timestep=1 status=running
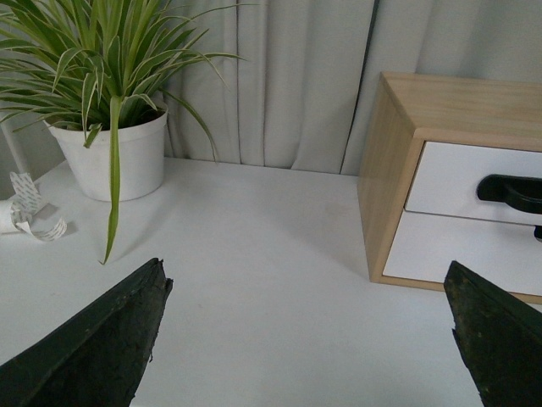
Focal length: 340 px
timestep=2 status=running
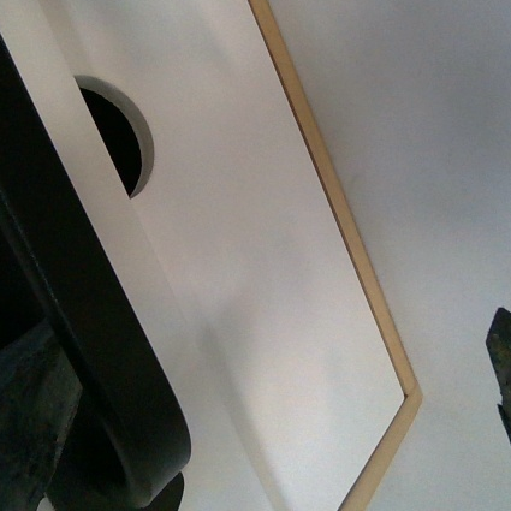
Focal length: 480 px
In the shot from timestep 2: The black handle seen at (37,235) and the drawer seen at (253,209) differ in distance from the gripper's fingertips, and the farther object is the drawer.
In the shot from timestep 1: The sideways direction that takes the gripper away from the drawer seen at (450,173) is left.
